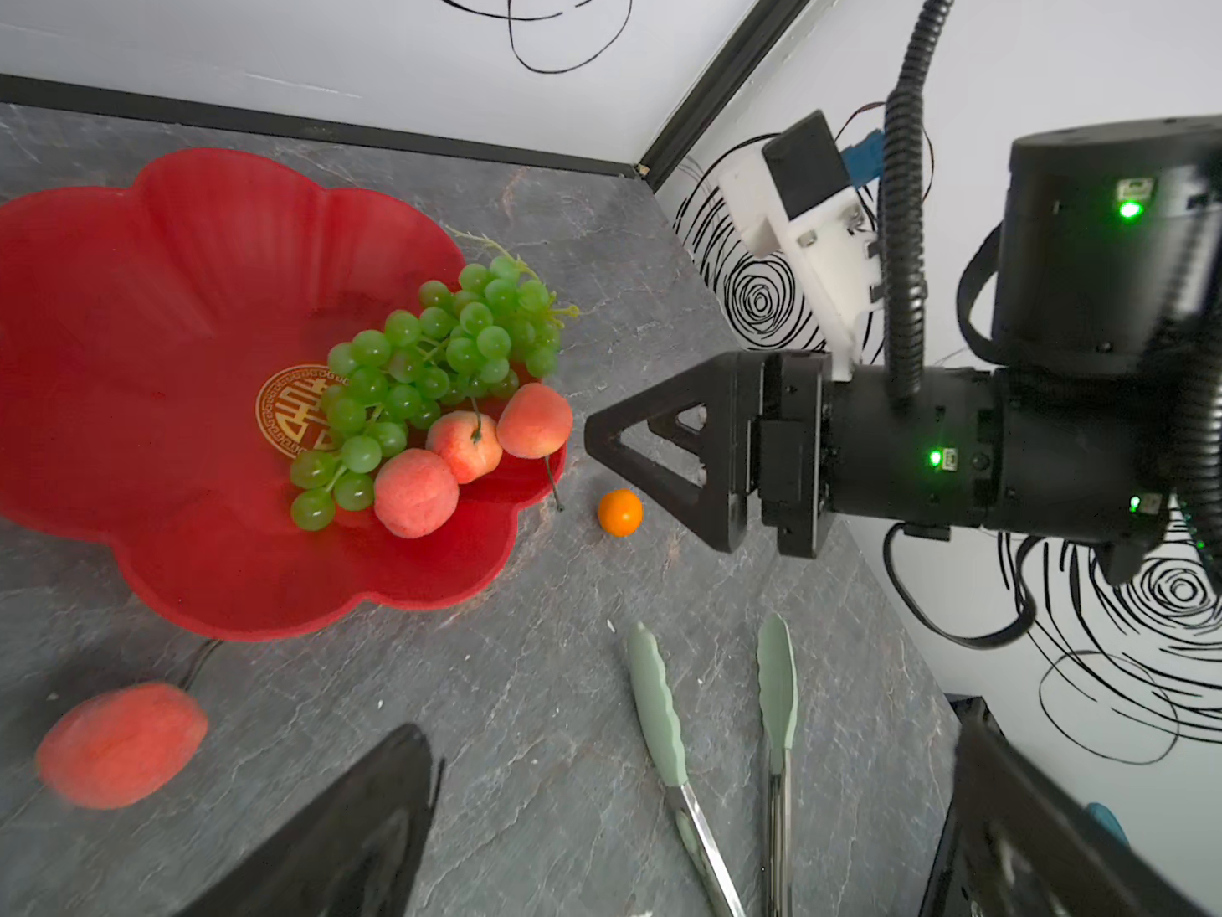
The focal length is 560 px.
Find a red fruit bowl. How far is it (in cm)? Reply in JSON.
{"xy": [115, 334], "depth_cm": 26.2}
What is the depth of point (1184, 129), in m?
0.14
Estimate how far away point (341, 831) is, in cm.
7.2
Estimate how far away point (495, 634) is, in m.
0.33
